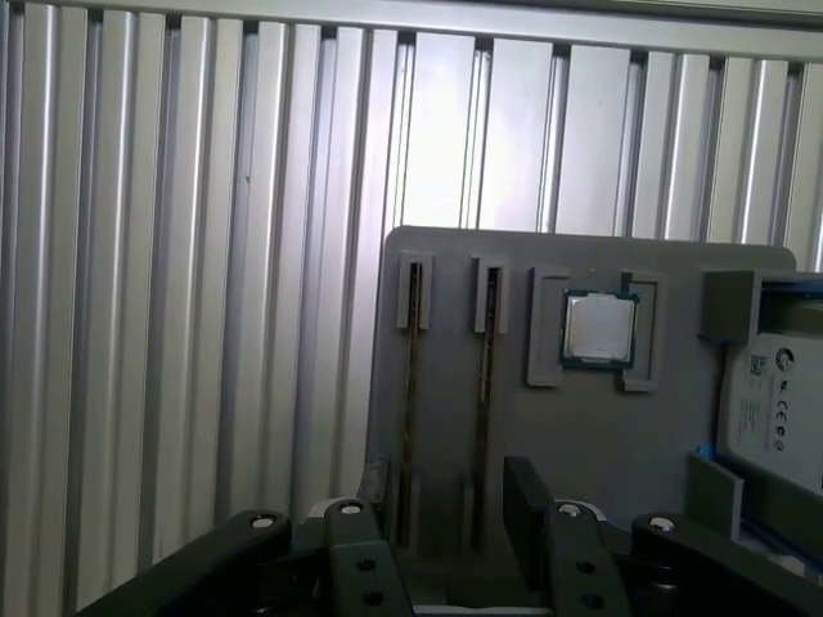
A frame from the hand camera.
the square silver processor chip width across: 0.033 m.
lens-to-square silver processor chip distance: 0.241 m.
